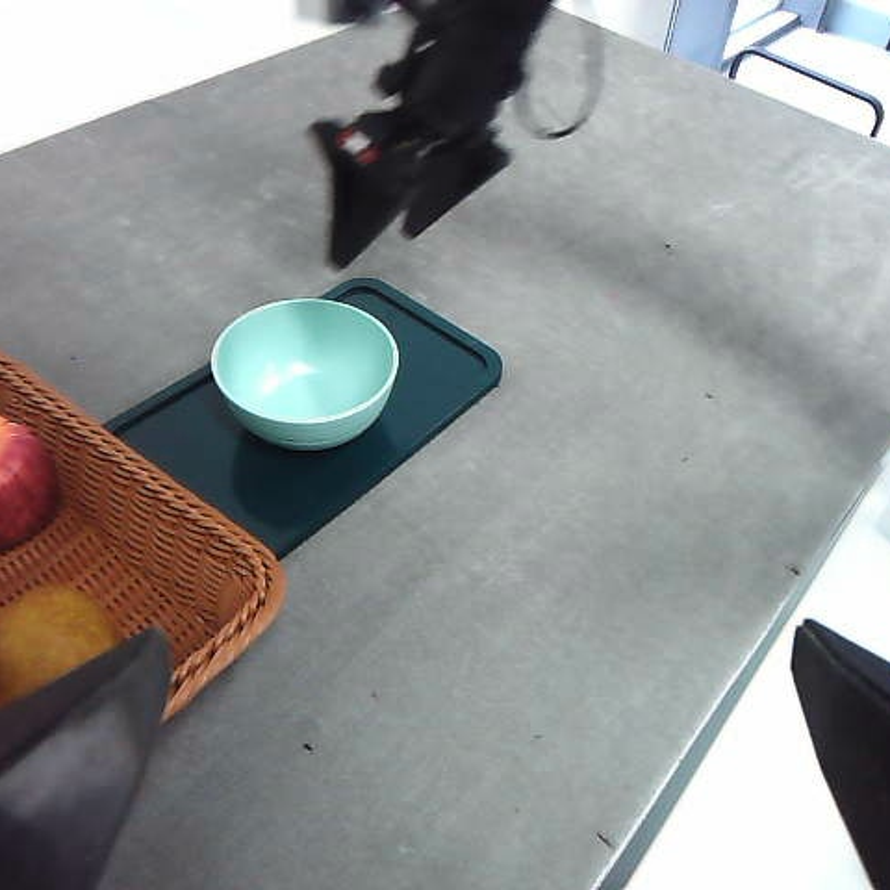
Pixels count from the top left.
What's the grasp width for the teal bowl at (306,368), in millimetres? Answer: 120 millimetres.
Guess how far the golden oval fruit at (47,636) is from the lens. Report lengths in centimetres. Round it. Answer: 41 centimetres.
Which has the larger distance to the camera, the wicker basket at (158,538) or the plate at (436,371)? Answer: The plate.
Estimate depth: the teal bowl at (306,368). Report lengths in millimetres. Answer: 614 millimetres.
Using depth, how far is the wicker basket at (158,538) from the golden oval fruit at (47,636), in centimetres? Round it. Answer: 8 centimetres.
